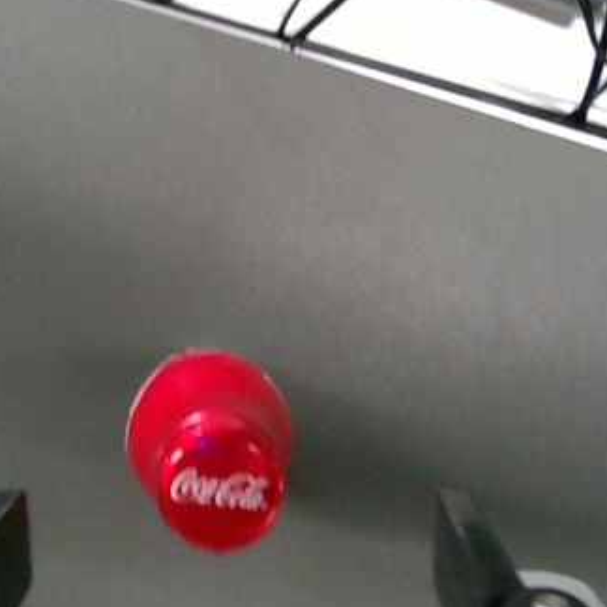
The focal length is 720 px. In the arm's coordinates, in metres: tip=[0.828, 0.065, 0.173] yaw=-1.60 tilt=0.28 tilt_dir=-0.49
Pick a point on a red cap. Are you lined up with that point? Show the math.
Red cap: at (208, 420)
Going straight down, the gripper lands at: (223, 505)
Error right in the picture ≈ -0.003 m
Error up in the picture ≈ 0.019 m
Picture right, in the arm's axes = (cos(yaw), sin(yaw)) = (cos(-1.60), sin(-1.60)) = (-0.029, -1.000)
Picture up, in the arm's axes = (-sin(yaw), cos(yaw)) = (1.000, -0.029)
Move = error right × picture right + error up × picture up = -0.003 × (-0.029, -1.000) + 0.019 × (1.000, -0.029) = (0.019, 0.002) m
Target = tip + move = (0.828, 0.065) + (0.019, 0.002) = (0.847, 0.067) m
Distance to move = √(0.019² + 0.002²) = 0.019 m
Lined up (within 0.02 m)? 0.019 < 0.02, so yes
